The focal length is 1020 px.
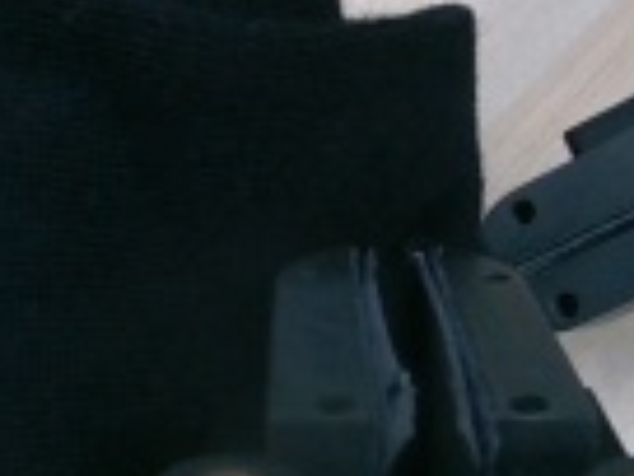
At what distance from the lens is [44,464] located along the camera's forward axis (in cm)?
9.2

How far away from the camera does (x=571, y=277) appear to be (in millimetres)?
100

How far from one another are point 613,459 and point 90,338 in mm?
47

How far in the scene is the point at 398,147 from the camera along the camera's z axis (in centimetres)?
10.4

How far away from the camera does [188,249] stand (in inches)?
3.80

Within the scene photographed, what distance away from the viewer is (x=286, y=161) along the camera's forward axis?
0.325 feet

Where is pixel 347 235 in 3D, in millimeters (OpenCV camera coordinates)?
(3, 0, 105)

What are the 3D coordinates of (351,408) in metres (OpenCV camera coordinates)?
(0.003, 0.013, 0.076)

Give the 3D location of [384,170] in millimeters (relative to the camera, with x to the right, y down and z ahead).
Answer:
(7, -7, 104)

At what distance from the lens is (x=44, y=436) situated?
92mm

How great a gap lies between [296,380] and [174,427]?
0.87 inches

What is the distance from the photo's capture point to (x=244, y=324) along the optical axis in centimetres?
10.0

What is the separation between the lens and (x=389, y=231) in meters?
0.107

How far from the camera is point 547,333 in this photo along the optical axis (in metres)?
0.086

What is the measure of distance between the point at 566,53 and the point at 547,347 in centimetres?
8.7
